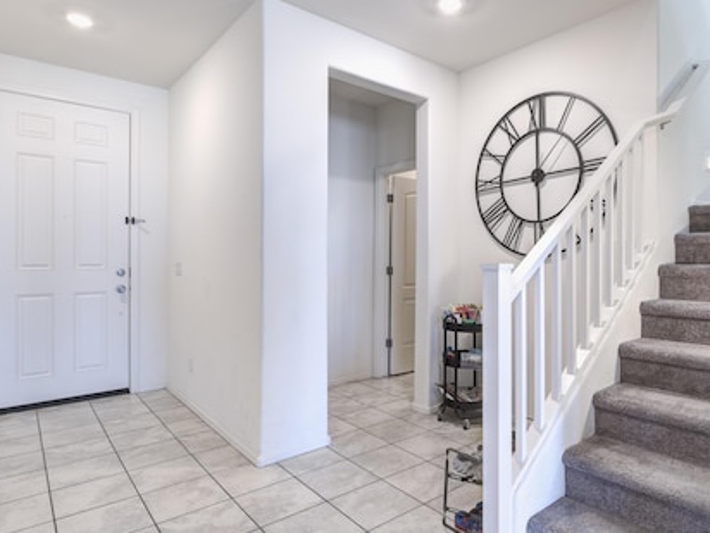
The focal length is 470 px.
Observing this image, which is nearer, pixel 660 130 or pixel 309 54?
pixel 660 130

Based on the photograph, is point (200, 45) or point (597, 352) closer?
point (597, 352)

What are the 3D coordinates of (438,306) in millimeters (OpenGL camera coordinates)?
(644, -297, -3509)

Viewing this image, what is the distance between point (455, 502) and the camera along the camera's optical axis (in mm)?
2178

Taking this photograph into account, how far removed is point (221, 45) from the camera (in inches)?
128

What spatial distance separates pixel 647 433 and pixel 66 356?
4057 millimetres

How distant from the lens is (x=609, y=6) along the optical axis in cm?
252

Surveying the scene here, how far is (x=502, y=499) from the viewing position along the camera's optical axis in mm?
1584

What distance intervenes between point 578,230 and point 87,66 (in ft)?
12.4

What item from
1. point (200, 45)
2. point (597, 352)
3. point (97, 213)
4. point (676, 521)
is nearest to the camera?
point (676, 521)

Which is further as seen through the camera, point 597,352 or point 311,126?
point 311,126

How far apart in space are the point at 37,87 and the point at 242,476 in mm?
3246

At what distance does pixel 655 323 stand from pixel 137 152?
4045mm

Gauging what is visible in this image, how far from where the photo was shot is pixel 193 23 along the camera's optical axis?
3087mm

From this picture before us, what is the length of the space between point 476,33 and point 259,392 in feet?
8.40

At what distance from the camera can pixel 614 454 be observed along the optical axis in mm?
1739

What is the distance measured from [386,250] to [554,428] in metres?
2.90

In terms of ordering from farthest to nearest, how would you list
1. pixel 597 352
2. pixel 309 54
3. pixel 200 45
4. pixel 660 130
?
1. pixel 200 45
2. pixel 309 54
3. pixel 660 130
4. pixel 597 352

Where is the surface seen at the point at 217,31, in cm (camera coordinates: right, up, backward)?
(-86, 152, -319)

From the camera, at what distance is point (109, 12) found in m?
3.01

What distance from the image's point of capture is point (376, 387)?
4218mm

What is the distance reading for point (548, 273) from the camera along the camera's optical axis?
2.97 meters

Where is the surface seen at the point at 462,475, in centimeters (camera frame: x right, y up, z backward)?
(50, -96, -214)
